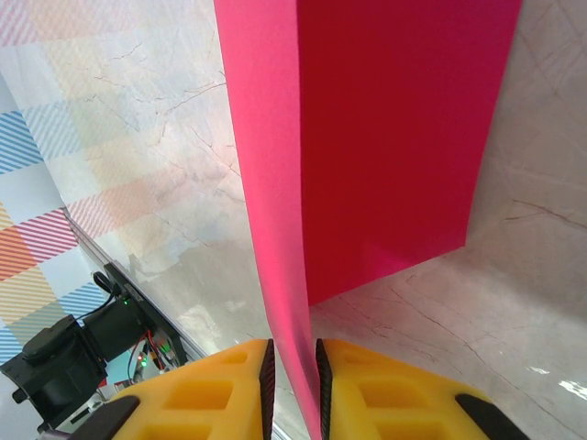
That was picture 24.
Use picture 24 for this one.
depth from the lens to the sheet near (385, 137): 7.7 cm
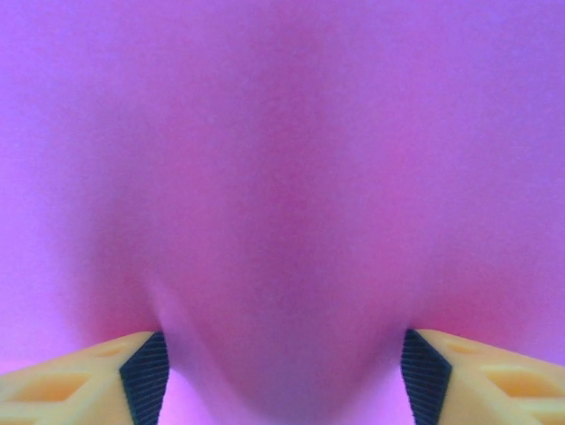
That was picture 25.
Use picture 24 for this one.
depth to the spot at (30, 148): 58.6 cm
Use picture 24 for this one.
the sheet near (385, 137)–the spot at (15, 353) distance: 84.1 cm
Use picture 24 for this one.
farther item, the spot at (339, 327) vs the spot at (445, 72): The spot at (339, 327)
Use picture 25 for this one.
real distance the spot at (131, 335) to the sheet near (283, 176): 5.3 cm
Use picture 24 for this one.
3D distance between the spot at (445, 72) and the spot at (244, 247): 13.6 cm
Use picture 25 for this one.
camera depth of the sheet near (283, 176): 7.5 cm
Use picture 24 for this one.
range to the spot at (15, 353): 67.0 cm
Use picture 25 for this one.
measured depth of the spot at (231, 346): 9.3 cm
